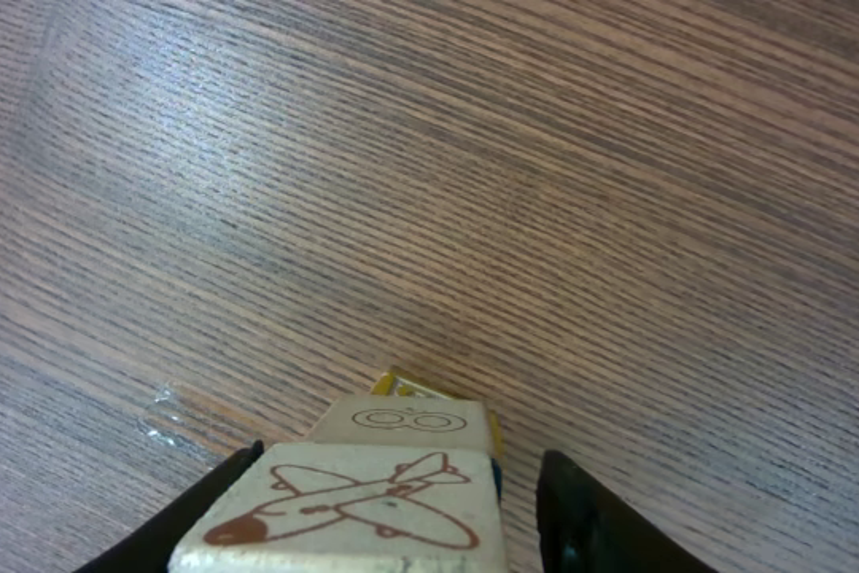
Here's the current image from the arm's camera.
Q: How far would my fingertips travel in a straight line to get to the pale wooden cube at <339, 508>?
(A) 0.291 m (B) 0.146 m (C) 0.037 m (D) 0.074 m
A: C
